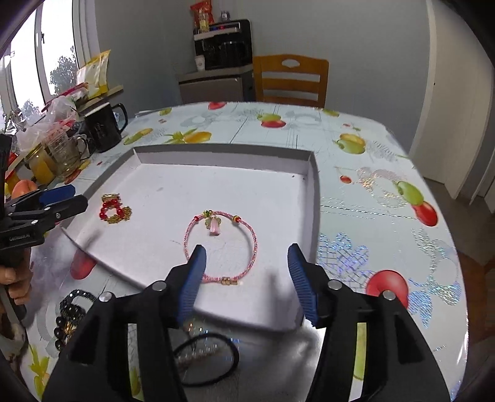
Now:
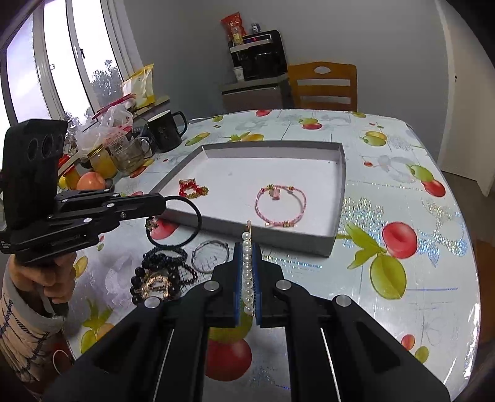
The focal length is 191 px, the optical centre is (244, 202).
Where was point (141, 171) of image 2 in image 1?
[75, 176]
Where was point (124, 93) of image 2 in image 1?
[77, 82]
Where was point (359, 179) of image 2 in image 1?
[334, 204]
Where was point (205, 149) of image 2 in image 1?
[138, 152]
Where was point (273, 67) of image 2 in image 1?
[236, 57]
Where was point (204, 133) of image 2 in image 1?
[147, 129]
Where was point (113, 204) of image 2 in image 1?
moved
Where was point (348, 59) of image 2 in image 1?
[322, 53]
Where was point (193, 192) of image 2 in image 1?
[115, 214]
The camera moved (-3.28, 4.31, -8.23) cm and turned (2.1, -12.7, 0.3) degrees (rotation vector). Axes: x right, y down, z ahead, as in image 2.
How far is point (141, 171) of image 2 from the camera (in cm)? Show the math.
In image 1: (75, 176)
Lens distortion: too large to triangulate
Depth by eye: about 49.8 cm
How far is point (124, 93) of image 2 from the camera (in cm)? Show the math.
In image 1: (77, 82)
Lens distortion: too large to triangulate
Depth by eye: about 90.0 cm
